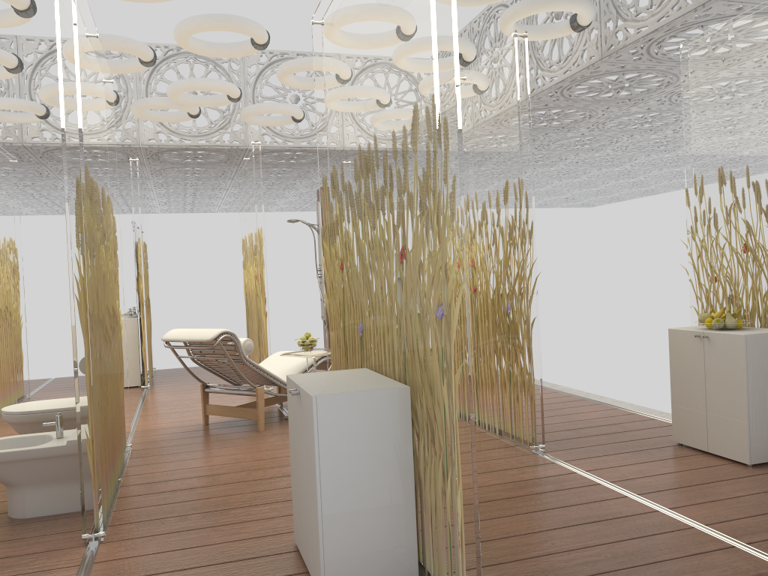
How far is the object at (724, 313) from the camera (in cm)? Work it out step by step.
Edges: (712, 314), (738, 315)
Physical size ≈ 15.5 cm
Size in the image = √((738 − 712)² + (315 − 314)²) = 26 px
Focal length ≈ 670 px
Distance from the camera = focal length × physical size / size in the image = 670 × 15.5 / 26 = 399.4 cm
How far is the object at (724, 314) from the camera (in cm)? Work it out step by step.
Edges: (711, 313), (740, 312)
Physical size ≈ 17.6 cm
Size in the image = √((740 − 711)² + (313 − 312)²) = 29 px
Distance from the camera = focal length × physical size / size in the image = 670 × 17.6 / 29 = 406.6 cm
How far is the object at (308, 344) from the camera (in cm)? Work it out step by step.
Edges: (297, 342), (317, 342)
Physical size ≈ 16.4 cm
Size in the image = 317 − 297 = 20 px
Distance from the camera = focal length × physical size / size in the image = 670 × 16.4 / 20 = 549.4 cm
